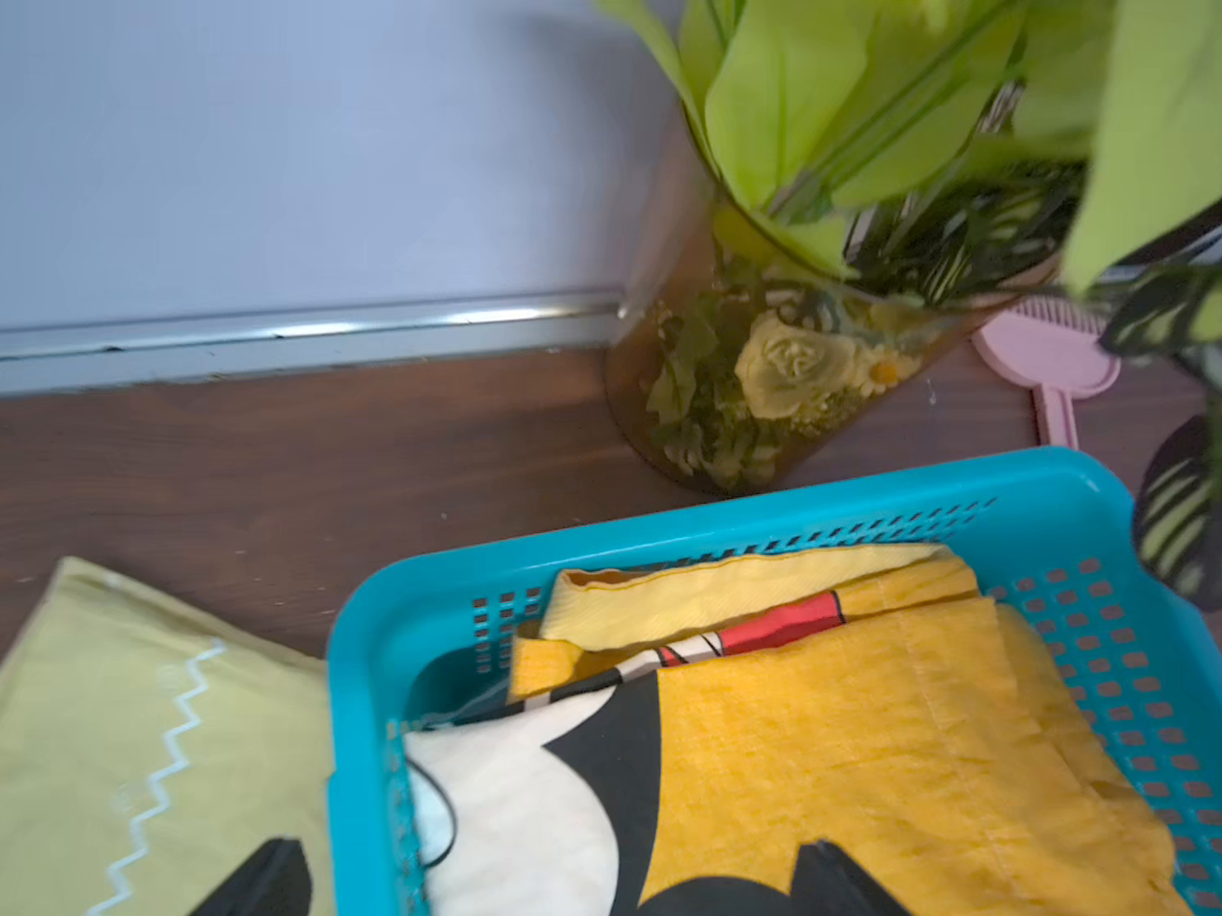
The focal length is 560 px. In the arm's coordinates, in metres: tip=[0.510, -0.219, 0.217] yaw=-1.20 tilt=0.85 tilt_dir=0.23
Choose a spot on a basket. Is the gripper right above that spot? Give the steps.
Basket: pixel (1029, 514)
Spot straight below the gripper: (500, 782)
Offset right in the picture ≈ 0.258 m
Offset up in the picture ≈ 0.111 m
Picture right, in the arm's axes = (cos(yaw), sin(yaw)) = (cos(-1.20), sin(-1.20)) = (0.362, -0.932)
Picture up, in the arm's axes = (-sin(yaw), cos(yaw)) = (0.932, 0.362)
Move = offset right × picture right + offset up × picture up = 0.258 × (0.362, -0.932) + 0.111 × (0.932, 0.362) = (0.197, -0.200) m
Target = tip + move = (0.510, -0.219) + (0.197, -0.200) = (0.707, -0.419) m
Distance to move = √(0.197² + (-0.200)²) = 0.281 m
Lined up (within 0.02 m)? 0.281 ≥ 0.02, so no
